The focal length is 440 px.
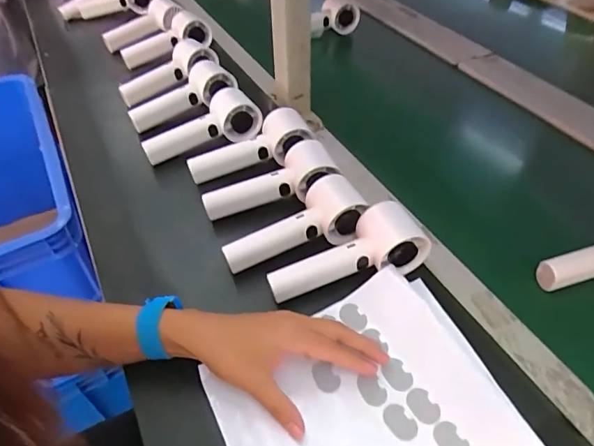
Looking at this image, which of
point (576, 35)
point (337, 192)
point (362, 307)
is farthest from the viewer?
point (576, 35)

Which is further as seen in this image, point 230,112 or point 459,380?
point 230,112

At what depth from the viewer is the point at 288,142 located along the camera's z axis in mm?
553

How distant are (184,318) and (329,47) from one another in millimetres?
743

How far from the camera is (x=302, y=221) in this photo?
1.500 ft

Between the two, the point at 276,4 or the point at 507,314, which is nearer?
the point at 507,314

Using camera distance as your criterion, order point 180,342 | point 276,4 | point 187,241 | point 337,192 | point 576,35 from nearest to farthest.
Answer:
point 180,342 → point 337,192 → point 276,4 → point 187,241 → point 576,35

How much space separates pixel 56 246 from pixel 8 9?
1.04 m

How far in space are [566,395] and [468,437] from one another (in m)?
0.10

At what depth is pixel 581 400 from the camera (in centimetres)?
35.9

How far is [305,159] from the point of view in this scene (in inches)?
20.58

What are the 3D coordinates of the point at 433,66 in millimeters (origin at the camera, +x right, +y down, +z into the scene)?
(266, -304, 863)

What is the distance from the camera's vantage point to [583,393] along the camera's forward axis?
364mm

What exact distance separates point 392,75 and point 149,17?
523 millimetres

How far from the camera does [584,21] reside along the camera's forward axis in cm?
98.9

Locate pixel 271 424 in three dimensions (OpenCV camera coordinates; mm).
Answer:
(-20, 159, 348)

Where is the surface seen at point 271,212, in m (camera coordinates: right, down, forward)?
(-0.030, -0.012, 0.527)

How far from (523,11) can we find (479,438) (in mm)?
1145

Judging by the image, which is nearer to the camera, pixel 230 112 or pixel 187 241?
pixel 230 112

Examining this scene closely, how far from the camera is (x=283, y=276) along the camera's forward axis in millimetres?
428

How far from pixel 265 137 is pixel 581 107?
19.49 inches

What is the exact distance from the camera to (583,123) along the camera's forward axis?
659 mm

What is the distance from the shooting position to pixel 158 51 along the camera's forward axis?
809 millimetres
